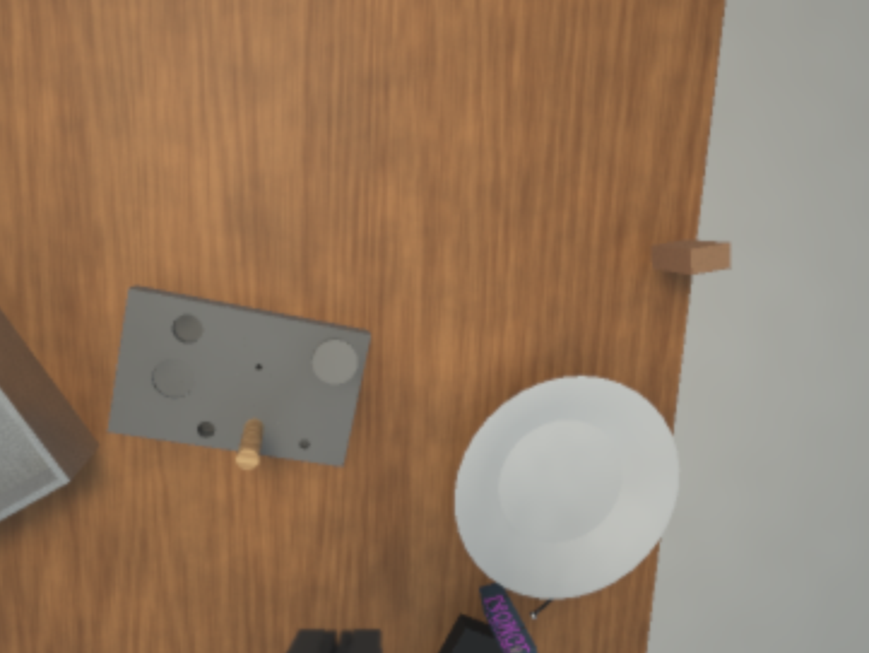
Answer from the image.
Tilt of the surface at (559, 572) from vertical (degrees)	63 degrees
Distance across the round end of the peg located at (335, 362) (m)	0.03 meters
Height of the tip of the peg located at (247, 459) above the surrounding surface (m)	0.07 meters
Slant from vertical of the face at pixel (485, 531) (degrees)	63 degrees
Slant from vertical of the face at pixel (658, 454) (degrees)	63 degrees
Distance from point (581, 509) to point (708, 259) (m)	0.23 meters
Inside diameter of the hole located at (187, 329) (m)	0.02 meters
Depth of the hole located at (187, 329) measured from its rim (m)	0.01 meters
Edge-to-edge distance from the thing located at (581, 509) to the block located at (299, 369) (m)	0.09 meters
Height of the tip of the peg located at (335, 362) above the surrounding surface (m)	0.01 meters
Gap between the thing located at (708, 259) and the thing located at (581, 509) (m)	0.09 meters
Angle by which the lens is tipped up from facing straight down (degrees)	15 degrees
